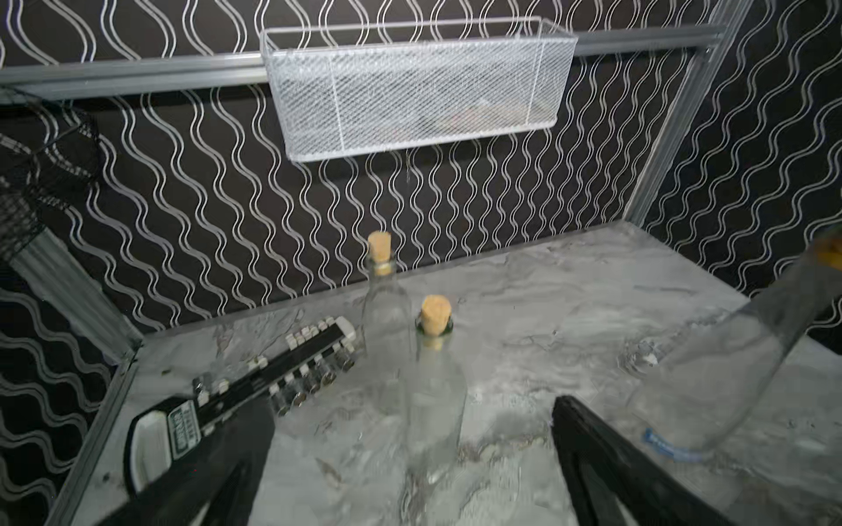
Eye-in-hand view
jaw tips to the cork at pixel 437,309 forward along the gripper's axis (centimeters) ... 11.3
sideways alignment to the cork at pixel 437,309 (centimeters; count right as positive) ... +1.6
